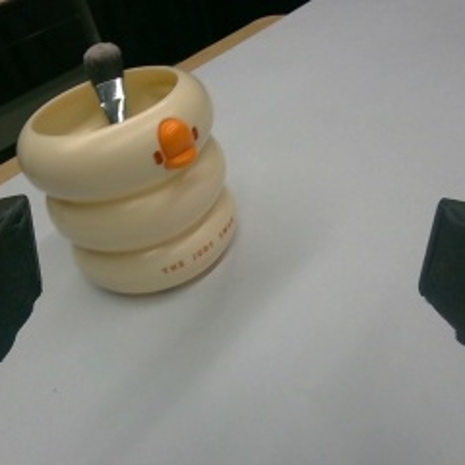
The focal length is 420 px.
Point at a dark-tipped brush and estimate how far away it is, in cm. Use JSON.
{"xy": [105, 78], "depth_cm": 23.7}
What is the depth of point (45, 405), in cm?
19.6
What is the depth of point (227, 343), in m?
0.20
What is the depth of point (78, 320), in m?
0.24
